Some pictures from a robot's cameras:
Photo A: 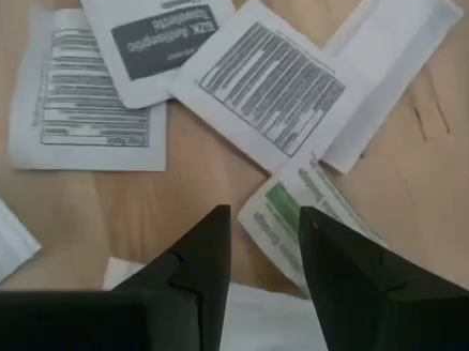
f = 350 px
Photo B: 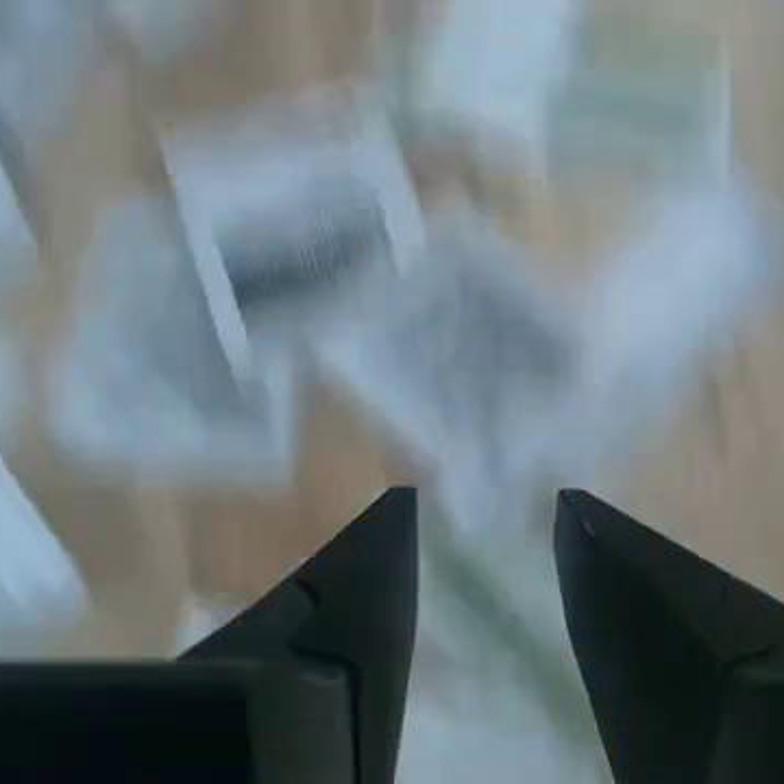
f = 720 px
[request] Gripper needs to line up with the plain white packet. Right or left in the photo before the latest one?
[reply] Right
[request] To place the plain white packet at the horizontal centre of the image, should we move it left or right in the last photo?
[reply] Right
